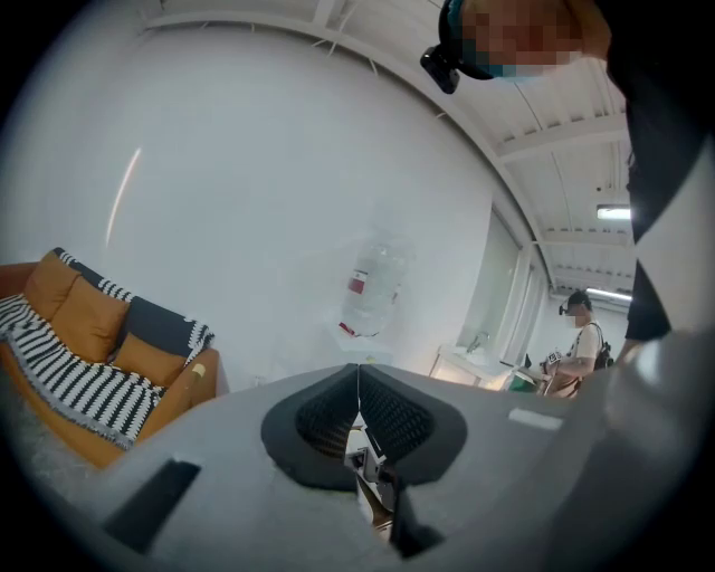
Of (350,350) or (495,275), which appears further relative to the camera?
(495,275)

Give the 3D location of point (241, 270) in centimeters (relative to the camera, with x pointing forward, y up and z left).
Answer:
(72.4, 5.8, 56.0)

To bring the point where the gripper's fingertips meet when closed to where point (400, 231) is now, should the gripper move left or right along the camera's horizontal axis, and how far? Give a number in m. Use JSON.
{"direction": "right", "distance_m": 0.261}

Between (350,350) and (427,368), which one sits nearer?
(350,350)

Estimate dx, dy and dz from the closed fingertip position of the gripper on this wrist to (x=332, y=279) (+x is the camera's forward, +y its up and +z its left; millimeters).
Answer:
(792, 70, 145)

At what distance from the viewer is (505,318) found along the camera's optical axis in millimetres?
2268

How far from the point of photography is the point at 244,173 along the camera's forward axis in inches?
25.78

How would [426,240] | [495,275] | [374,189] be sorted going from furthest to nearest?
1. [495,275]
2. [426,240]
3. [374,189]

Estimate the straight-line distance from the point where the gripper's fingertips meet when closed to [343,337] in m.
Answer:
0.664

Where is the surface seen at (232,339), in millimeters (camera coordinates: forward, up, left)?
(741, -293, 650)

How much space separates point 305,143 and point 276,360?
1.201 m

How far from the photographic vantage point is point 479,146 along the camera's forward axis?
3.915 feet

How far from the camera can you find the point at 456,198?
1208mm

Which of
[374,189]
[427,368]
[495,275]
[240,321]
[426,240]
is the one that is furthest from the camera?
[495,275]

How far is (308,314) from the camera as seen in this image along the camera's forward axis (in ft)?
2.875

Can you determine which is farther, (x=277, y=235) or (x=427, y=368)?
(x=427, y=368)

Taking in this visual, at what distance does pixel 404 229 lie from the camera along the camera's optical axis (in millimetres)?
1038

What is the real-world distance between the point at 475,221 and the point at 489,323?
1.557 metres

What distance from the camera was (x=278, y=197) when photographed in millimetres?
740

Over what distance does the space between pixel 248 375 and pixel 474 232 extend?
80.28 inches

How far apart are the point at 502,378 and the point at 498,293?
151.1cm

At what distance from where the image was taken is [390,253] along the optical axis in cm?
76.1

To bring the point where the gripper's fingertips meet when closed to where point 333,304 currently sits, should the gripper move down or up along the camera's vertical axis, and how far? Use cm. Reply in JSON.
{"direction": "down", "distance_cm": 6.5}

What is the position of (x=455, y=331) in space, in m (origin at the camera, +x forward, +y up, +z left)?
(1.399, -0.444, -0.894)

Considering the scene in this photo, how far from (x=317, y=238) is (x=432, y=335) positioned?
1.131 meters

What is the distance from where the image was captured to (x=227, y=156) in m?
0.602

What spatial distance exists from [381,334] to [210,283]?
0.993 m
